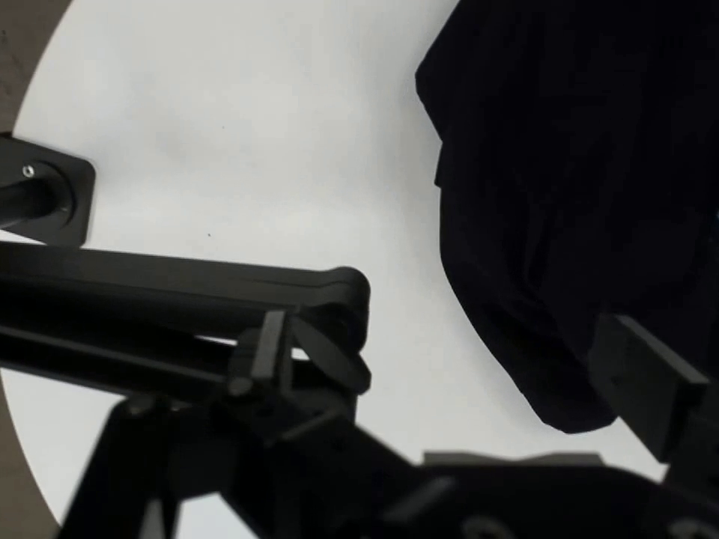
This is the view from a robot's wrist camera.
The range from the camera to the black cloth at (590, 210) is 34.9 centimetres.
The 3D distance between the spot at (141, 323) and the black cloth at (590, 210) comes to 27.2 centimetres.
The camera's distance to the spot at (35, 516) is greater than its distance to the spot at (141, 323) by 125.2 centimetres.
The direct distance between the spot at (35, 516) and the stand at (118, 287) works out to 162.7 centimetres.
